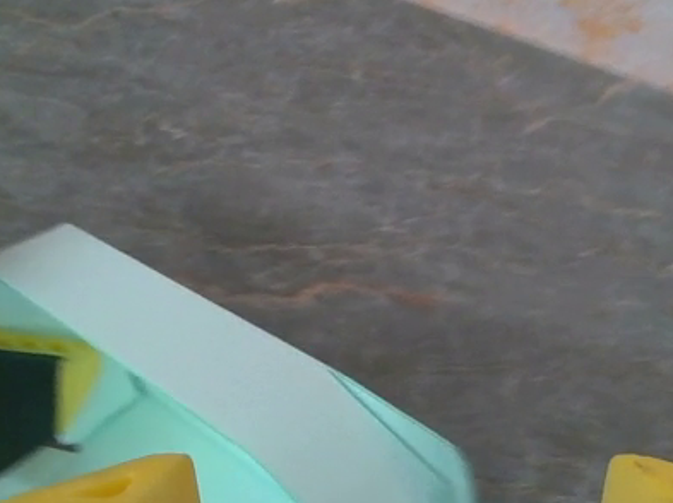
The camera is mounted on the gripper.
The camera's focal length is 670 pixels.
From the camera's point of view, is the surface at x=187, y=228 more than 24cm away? yes
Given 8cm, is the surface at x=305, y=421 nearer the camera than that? no
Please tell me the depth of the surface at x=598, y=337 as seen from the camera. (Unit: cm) ~37cm
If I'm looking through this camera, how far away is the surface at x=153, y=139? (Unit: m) ~0.48m
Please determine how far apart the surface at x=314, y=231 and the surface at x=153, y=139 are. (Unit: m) ~0.14m
